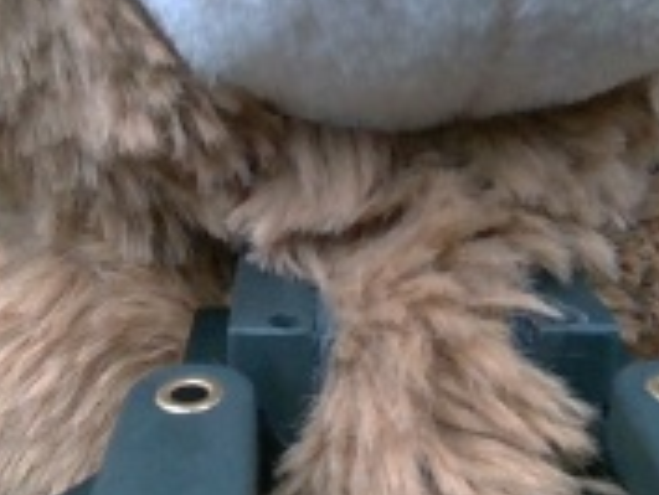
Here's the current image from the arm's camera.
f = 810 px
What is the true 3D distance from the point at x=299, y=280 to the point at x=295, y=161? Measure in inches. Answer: 0.5 in
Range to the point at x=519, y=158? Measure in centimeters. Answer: 9.5 cm
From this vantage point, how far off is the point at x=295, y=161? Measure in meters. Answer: 0.093 m
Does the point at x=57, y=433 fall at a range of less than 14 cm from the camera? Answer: yes
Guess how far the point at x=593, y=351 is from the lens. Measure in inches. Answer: 3.4 in
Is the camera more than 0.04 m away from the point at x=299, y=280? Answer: yes
